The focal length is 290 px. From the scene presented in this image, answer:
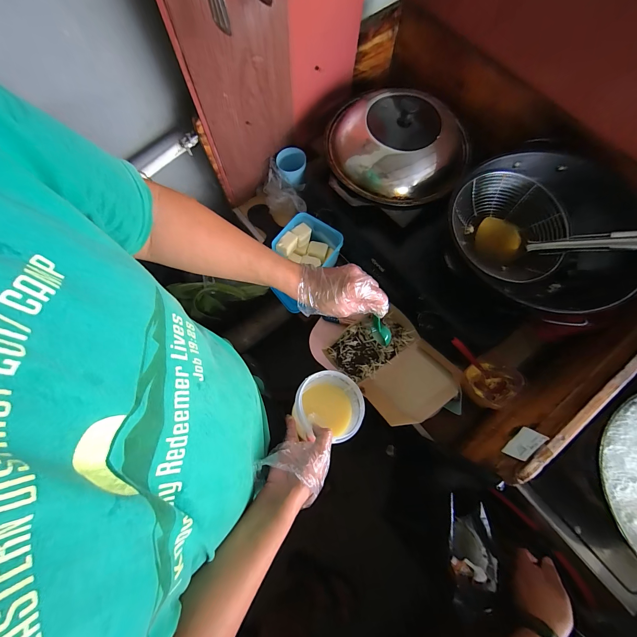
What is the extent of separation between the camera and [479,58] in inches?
26.06

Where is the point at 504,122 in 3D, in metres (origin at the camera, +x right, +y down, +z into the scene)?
(0.429, -0.450, 0.679)

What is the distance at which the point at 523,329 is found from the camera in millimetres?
713

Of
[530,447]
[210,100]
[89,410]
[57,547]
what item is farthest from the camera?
[210,100]

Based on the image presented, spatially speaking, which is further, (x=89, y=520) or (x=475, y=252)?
(x=475, y=252)

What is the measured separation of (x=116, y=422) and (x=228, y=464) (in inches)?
5.67

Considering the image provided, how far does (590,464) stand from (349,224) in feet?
2.321

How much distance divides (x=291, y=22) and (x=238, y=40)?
14.0cm

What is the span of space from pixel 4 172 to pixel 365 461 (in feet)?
4.889

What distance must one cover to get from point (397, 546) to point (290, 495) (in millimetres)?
1098

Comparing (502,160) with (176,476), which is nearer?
(176,476)

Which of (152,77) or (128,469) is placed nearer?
(128,469)

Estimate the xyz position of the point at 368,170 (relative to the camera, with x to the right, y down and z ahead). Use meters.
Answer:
(0.116, -0.340, 0.680)

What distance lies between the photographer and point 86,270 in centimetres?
21.0

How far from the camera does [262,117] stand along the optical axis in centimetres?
66.1

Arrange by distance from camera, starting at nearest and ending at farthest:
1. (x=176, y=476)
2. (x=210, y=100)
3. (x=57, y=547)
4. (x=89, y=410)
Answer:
1. (x=57, y=547)
2. (x=89, y=410)
3. (x=176, y=476)
4. (x=210, y=100)

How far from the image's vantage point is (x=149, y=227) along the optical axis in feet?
1.130

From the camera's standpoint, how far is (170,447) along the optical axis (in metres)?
0.253

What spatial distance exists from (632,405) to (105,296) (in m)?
0.779

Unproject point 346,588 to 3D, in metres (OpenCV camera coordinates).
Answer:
(0.111, 1.053, 1.149)

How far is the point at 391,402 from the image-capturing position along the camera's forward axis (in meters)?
0.588

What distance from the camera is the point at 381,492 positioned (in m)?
1.308

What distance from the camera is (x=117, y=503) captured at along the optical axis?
0.598ft
